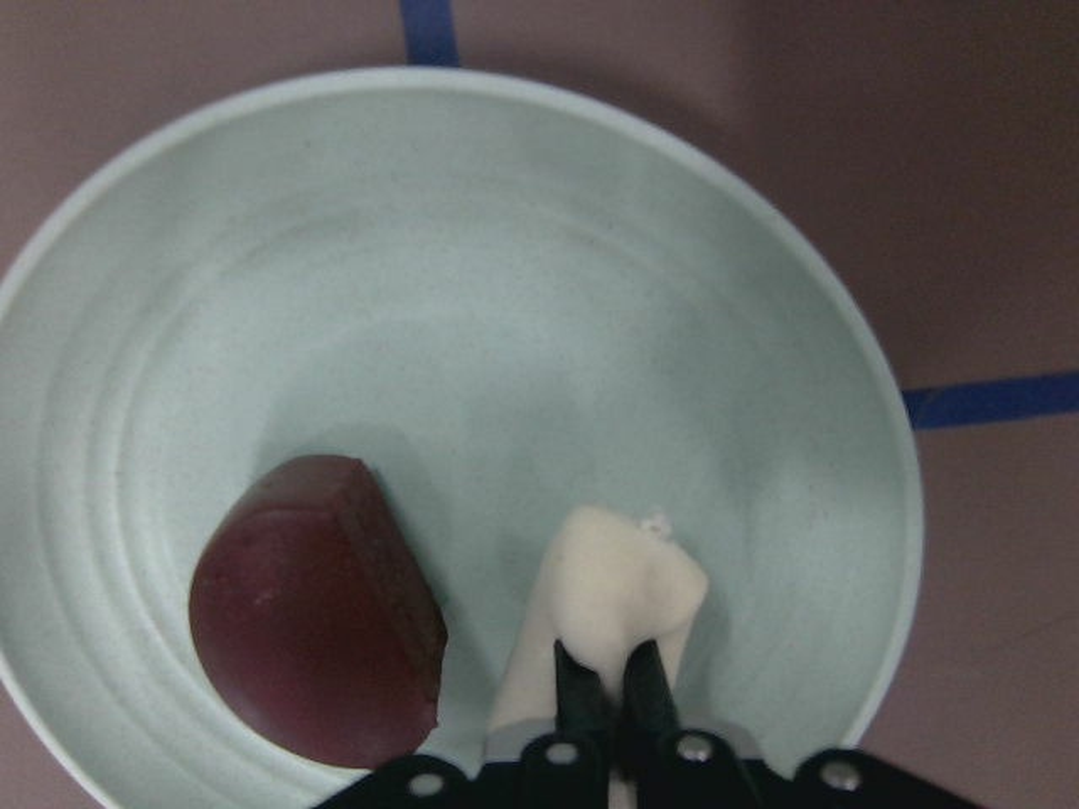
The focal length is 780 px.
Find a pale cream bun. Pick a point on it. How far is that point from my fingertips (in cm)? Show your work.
Where the fingertips would meet: pixel (604, 687), depth ≈ 16.0 cm
Pale cream bun: pixel (616, 582), depth ≈ 16.5 cm
Forward = object depth − fingertip depth = 16.5 − 16.0 = 0.5 cm
Right of the fingertips ≈ 0.3 cm
Down from the fingertips ≈ -2.0 cm
Distance = √(forward² + right² + down²) = √(0.5² + 0.3² + (-2.0)²) = 2.1 cm
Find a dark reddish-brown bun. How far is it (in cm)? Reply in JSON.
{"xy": [312, 616], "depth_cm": 14.8}
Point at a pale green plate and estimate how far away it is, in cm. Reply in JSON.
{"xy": [508, 236], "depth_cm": 15.9}
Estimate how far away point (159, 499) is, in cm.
17.9
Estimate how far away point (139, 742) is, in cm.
18.7
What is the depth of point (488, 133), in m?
0.141
